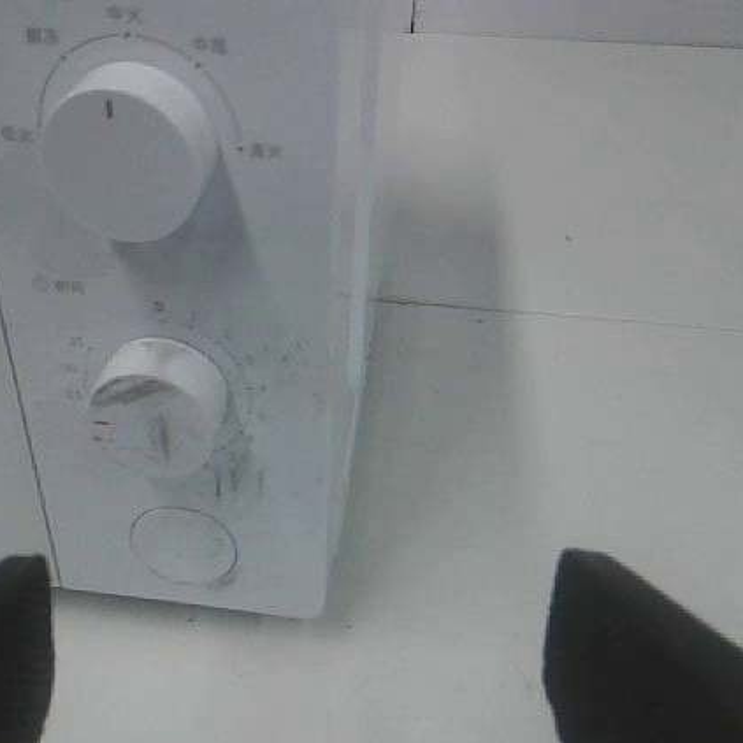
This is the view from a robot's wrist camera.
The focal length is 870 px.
Question: Depth of the round button at (x=183, y=545) from the viewer?
Answer: 28.6 centimetres

Question: Is the round button at (x=183, y=545) within 4 centimetres of the gripper's line of approach?
Answer: No

Question: which way in the cam pic up or down so the jaws face the microwave at (x=55, y=238)
Answer: Up

Question: Relative to where the hand is now, is the microwave at (x=55, y=238) left or right?
Answer: Left

Question: How far does the TCP still need to travel forward to reach the level of the microwave at (x=55, y=238)?
Answer: 12.6 centimetres

